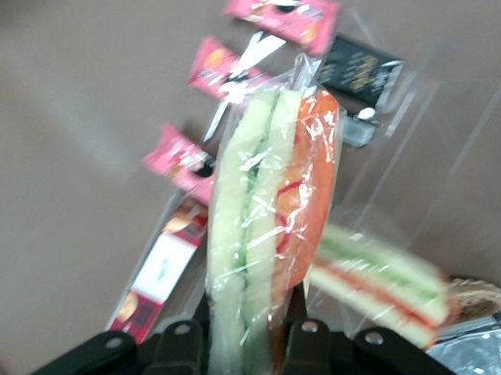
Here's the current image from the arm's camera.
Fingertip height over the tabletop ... 346 millimetres.
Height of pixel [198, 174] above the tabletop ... 62 millimetres.
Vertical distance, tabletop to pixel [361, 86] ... 116 millimetres.
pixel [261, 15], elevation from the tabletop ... 64 millimetres.
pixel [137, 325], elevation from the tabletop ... 111 millimetres.
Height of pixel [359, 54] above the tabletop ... 116 millimetres.
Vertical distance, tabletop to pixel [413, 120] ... 0 millimetres.
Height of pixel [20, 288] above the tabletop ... 0 millimetres.
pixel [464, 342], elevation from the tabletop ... 60 millimetres.
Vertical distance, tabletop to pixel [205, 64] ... 62 millimetres.
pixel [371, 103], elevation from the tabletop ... 114 millimetres.
